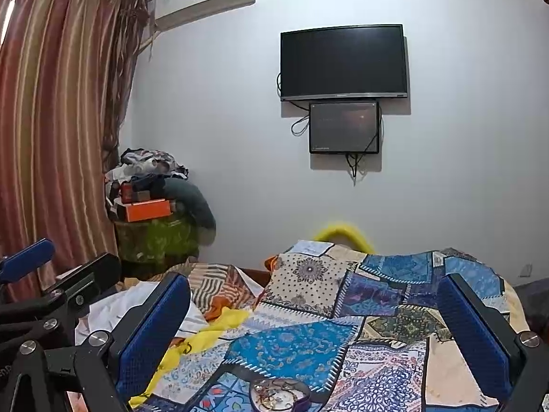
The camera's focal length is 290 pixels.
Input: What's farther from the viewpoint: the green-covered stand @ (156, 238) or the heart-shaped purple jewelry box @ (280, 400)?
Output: the green-covered stand
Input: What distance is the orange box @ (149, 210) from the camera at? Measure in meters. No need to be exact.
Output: approx. 1.54 m
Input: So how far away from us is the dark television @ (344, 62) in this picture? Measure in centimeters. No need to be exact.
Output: approx. 153 cm
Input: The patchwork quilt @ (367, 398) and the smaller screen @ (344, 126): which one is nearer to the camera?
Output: the patchwork quilt
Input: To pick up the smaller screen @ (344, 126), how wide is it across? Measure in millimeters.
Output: approx. 384 mm
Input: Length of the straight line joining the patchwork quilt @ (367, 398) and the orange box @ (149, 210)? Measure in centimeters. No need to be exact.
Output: approx. 158 cm
